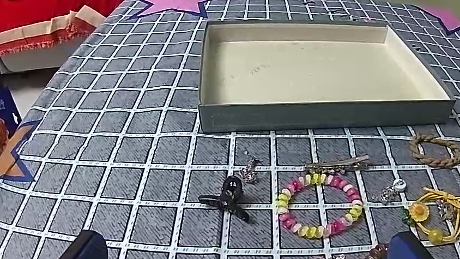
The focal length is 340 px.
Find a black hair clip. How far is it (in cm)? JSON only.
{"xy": [231, 190], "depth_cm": 27.7}
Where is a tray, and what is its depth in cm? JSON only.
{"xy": [274, 74], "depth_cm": 41.8}
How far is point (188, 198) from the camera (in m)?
0.281
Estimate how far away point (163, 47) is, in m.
0.486
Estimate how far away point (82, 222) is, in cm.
25.7
